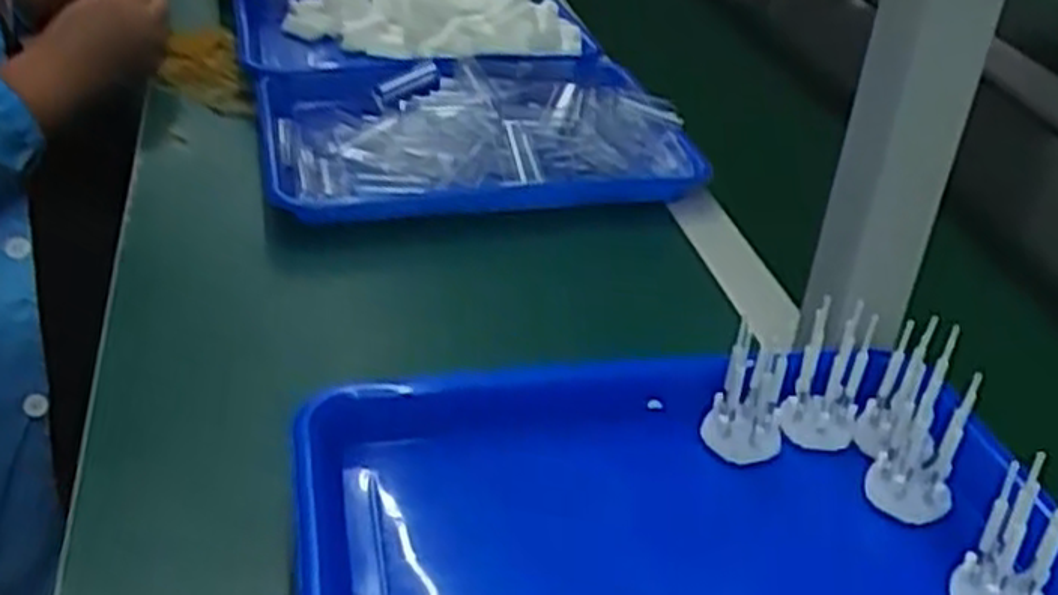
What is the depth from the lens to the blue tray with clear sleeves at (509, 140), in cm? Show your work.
Edge pixels: (259, 152), (681, 123)
Real size across the line of sight ~ 36.0 cm
Size in the image = sqrt((681 - 259)**2 + (152 - 123)**2) = 423 px
Focal length ~ 1060 px
Depth = focal length * real size / size in the image = 1060 * 36.0 / 423 = 90.2 cm
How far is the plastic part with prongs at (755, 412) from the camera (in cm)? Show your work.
Edge pixels: (774, 352), (730, 463)
Real size across the line of sight ~ 5.9 cm
Size in the image = sqrt((774 - 730)**2 + (463 - 352)**2) = 119 px
Depth = focal length * real size / size in the image = 1060 * 5.9 / 119 = 52.6 cm
